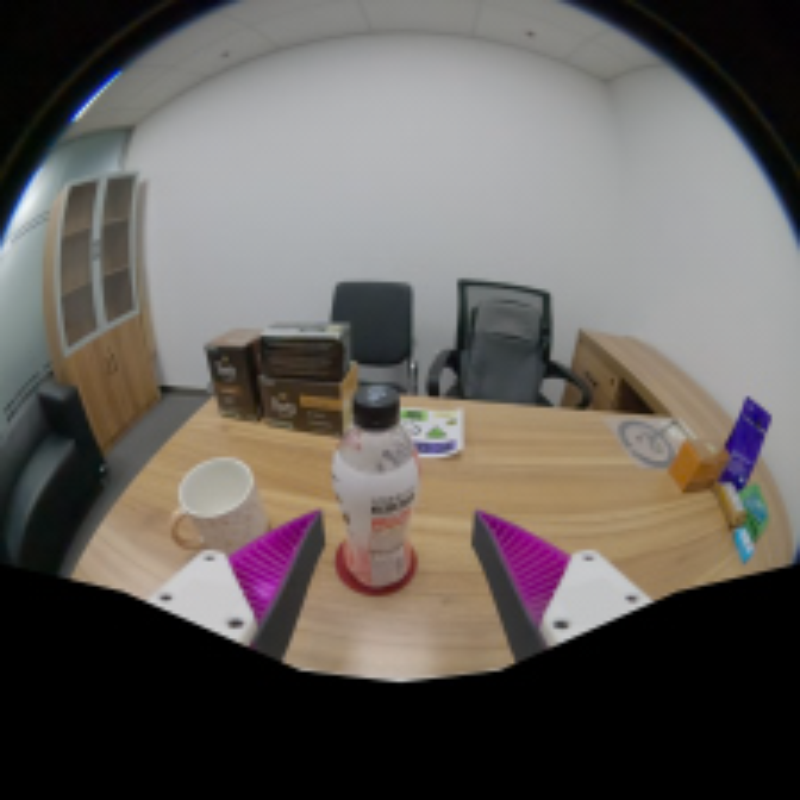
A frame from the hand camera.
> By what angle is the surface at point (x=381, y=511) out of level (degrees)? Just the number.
90
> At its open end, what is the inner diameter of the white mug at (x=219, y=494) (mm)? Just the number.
84
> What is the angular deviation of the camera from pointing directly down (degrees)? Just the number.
60
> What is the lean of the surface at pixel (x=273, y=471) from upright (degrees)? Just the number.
90
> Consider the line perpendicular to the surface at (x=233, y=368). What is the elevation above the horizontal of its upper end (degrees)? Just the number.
2
